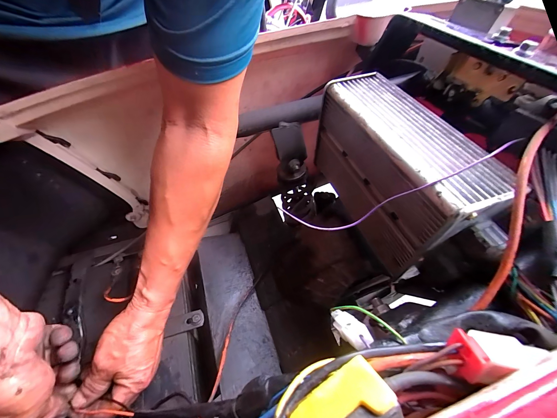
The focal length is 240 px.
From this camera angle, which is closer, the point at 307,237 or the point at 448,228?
the point at 448,228

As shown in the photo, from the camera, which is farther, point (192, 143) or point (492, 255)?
point (192, 143)

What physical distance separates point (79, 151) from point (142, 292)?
0.643 ft

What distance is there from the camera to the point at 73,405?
24.9 centimetres

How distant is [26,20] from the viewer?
0.300 m

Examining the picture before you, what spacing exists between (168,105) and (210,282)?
26.2cm

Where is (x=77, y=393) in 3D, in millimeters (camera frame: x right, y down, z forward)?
(-209, 192, 252)

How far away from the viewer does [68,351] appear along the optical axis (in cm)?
24.5

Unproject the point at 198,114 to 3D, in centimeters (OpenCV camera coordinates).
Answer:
(-7.0, -8.3, 21.2)

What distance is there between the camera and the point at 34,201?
11.73 inches

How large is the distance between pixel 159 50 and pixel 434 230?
8.80 inches

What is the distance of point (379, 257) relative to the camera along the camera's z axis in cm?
22.9

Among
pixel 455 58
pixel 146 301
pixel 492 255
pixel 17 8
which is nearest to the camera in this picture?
pixel 492 255

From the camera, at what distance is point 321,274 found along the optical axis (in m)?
0.319

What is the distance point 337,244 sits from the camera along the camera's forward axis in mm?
320

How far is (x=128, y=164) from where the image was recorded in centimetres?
35.7

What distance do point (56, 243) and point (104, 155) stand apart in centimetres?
14.6

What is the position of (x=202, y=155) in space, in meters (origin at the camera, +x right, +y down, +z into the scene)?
(-0.070, -0.049, 0.223)

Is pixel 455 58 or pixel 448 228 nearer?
pixel 448 228

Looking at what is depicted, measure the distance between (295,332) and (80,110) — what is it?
371mm

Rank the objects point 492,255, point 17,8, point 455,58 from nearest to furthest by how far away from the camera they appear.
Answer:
point 492,255, point 455,58, point 17,8

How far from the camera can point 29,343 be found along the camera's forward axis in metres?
0.201

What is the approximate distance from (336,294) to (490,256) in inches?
7.66
